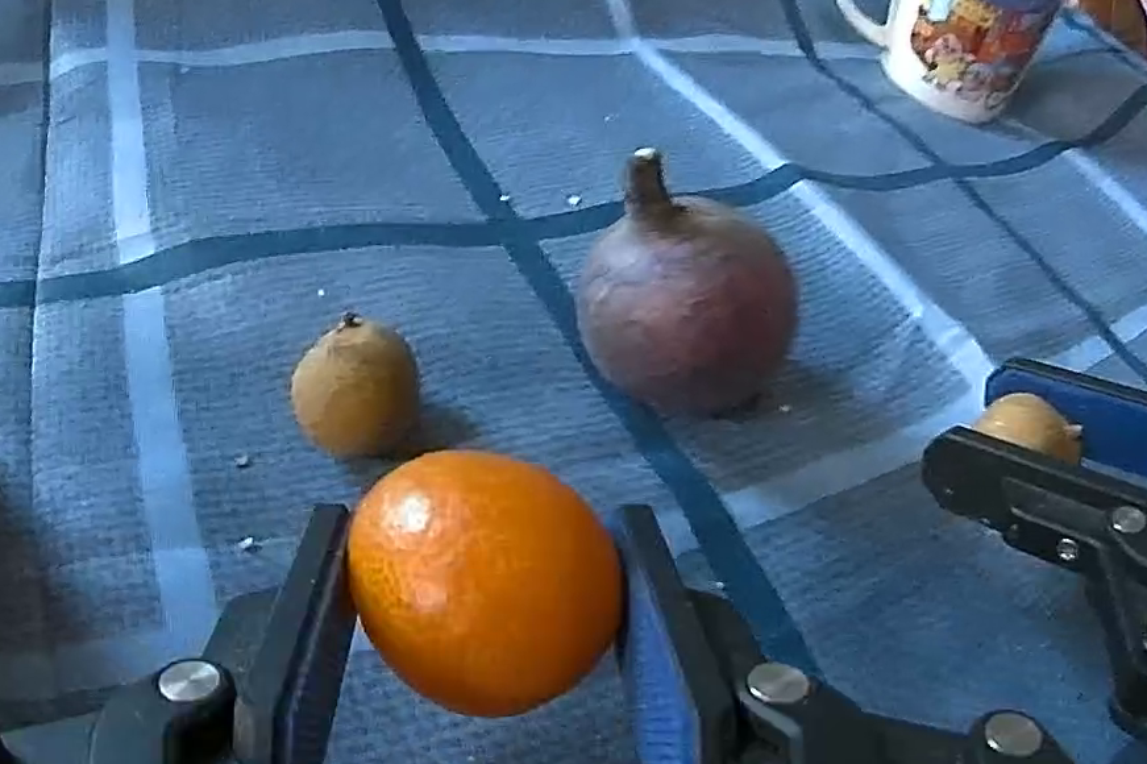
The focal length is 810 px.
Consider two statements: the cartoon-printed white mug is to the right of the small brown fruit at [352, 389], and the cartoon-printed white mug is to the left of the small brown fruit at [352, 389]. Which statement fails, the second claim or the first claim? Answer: The second claim.
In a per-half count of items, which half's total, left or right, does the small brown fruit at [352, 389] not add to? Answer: Right.
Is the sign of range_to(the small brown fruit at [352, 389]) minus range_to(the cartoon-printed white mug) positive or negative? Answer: Negative.
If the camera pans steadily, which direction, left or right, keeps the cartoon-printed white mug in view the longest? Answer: Right.
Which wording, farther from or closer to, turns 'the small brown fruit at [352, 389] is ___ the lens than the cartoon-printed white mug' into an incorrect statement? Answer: Farther from.
